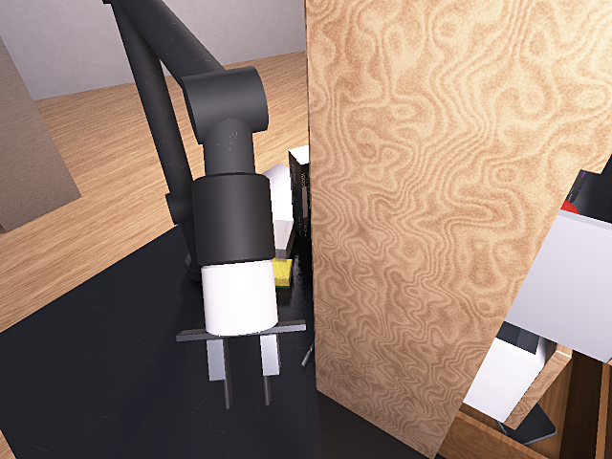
### Need to know if the box near [283, 237] is further from the camera than the surface at [605, 278]. Answer yes or no.
yes

### Need to know if the surface at [320, 381] is further from the camera than the surface at [578, 167]. Answer yes or no.
yes

### Need to know if the surface at [147, 81] is further from the camera than the surface at [410, 399]. Answer yes or no.
yes

### What distance is the surface at [359, 226] from the camera at? (Unit: metres) Roughly is fine.
The estimated depth of the surface at [359, 226] from the camera is 0.36 m.

